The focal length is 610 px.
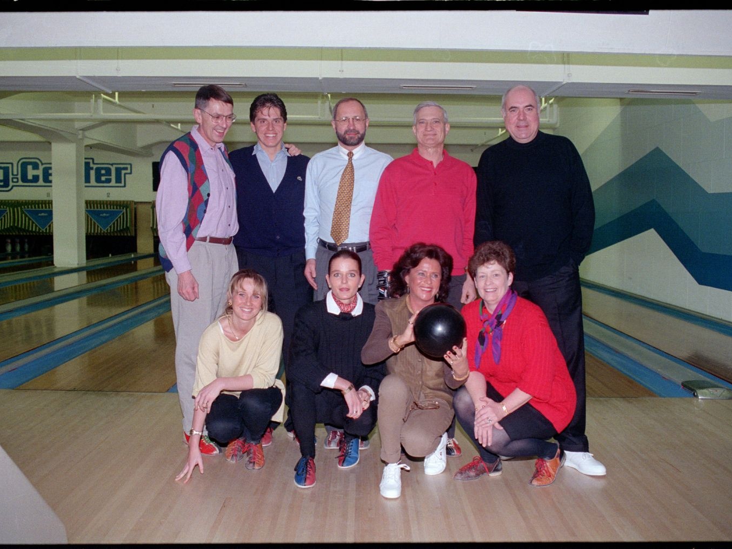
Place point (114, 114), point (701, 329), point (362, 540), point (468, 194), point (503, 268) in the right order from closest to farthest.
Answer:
point (362, 540) → point (503, 268) → point (468, 194) → point (701, 329) → point (114, 114)

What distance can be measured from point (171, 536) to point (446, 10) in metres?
1.69

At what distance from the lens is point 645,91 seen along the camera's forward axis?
13.5 ft

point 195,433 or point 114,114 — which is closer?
point 195,433

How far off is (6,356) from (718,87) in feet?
15.4

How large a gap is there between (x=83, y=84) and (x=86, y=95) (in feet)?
14.4

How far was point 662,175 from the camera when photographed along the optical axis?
6252 mm

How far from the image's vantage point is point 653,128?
639cm

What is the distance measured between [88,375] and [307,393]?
1.96 meters

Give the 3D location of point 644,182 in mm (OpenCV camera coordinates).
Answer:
(3074, -1014, 6694)

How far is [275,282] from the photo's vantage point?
2625 mm

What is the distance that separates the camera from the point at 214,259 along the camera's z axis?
2.46m

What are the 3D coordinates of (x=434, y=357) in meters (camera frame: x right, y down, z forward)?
(0.22, 0.27, 1.98)

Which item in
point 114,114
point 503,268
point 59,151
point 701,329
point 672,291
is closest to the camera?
point 503,268

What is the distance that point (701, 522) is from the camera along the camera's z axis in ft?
6.02

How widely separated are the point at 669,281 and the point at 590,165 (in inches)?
98.2

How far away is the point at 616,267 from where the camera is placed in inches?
295

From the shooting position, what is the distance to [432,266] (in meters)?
2.13

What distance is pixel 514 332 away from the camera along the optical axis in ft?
6.85

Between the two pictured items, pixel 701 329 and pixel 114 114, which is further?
pixel 114 114

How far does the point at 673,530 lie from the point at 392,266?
49.7 inches

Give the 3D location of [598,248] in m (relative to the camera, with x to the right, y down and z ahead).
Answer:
(3.11, -0.35, 8.12)
